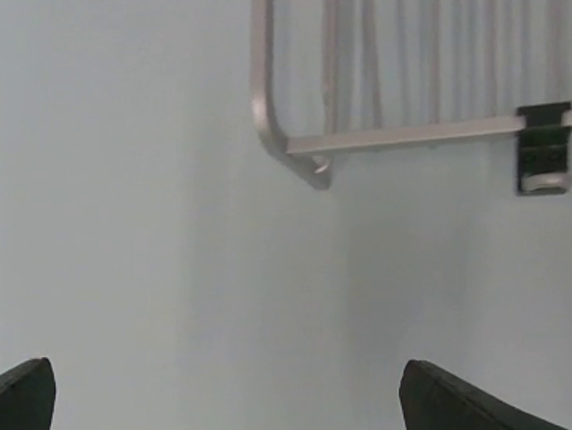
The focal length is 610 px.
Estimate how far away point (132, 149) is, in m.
0.39
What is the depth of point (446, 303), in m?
0.30
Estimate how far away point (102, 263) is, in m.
0.40
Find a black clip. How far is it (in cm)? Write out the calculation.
Pixel: (544, 147)
Opposite edges: (541, 193), (544, 103)
Size in the image = sqrt((544 - 541)^2 + (193 - 103)^2) = 90 px
Real size ≈ 3.5 cm
Depth = focal length * real size / size in the image = 610 * 3.5 / 90 = 23.7 cm
